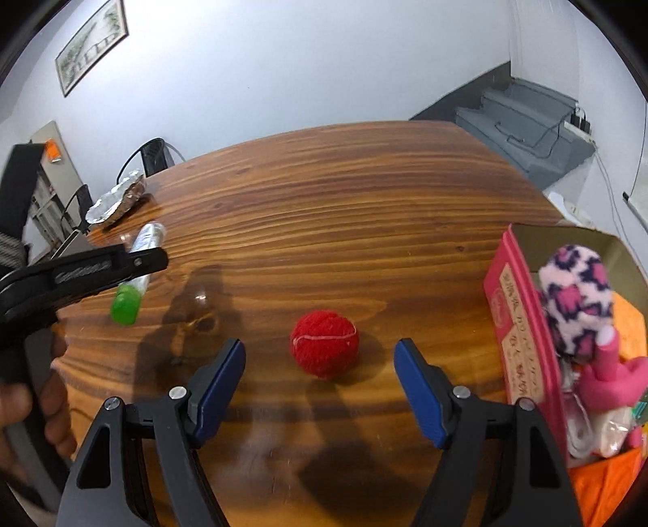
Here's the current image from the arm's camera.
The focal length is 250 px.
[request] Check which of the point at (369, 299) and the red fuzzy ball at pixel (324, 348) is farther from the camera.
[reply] point at (369, 299)
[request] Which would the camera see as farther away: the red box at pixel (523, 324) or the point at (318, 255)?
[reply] point at (318, 255)
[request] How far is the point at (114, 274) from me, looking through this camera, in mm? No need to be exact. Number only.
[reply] 100
